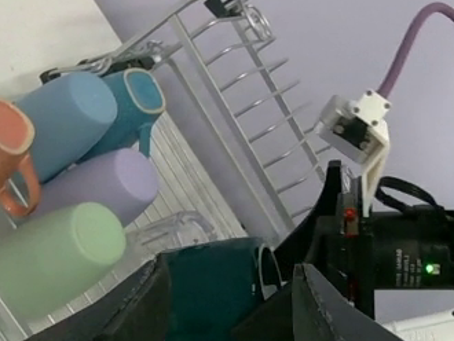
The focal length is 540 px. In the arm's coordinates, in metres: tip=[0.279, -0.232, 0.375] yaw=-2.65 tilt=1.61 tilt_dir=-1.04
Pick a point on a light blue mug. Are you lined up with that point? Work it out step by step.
Light blue mug: pixel (74, 116)
Where the gripper would land if it went straight down: left of the image
Error right in the image ≈ 0.030 m
Error up in the image ≈ 0.273 m
Image right, in the arm's axes = (cos(yaw), sin(yaw)) = (cos(-2.65), sin(-2.65)) = (-0.882, -0.472)
Image up, in the arm's axes = (-sin(yaw), cos(yaw)) = (0.472, -0.882)
Move = error right · image right + error up · image up = 0.030 · (-0.882, -0.472) + 0.273 · (0.472, -0.882) = (0.102, -0.255) m
New position = tip + move = (0.279, -0.232) + (0.102, -0.255) = (0.381, -0.487) m
Distance to move = √(0.102² + (-0.255)²) = 0.275 m
Lined up (within 0.02 m)? 0.275 ≥ 0.02, so no
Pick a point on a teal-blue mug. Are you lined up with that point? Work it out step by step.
Teal-blue mug: pixel (143, 92)
Where the gripper would land if it went straight down: left of the image
Error right in the image ≈ 0.082 m
Error up in the image ≈ 0.354 m
Image right, in the arm's axes = (cos(yaw), sin(yaw)) = (cos(-2.65), sin(-2.65)) = (-0.882, -0.472)
Image up, in the arm's axes = (-sin(yaw), cos(yaw)) = (0.472, -0.882)
Move = error right · image right + error up · image up = 0.082 · (-0.882, -0.472) + 0.354 · (0.472, -0.882) = (0.095, -0.351) m
New position = tip + move = (0.279, -0.232) + (0.095, -0.351) = (0.374, -0.583) m
Distance to move = √(0.095² + (-0.351)²) = 0.364 m
Lined up (within 0.02 m)? 0.364 ≥ 0.02, so no
